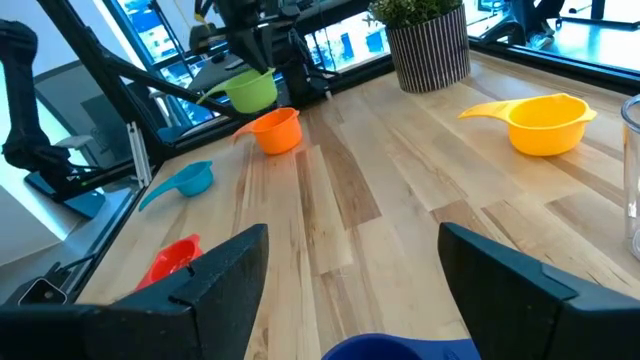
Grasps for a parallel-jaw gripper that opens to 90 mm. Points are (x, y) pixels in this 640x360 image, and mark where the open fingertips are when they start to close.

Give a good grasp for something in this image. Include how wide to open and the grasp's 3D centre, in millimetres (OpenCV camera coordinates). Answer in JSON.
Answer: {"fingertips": [[501, 148], [603, 138]], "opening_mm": 89, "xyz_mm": [233, -39, 334]}

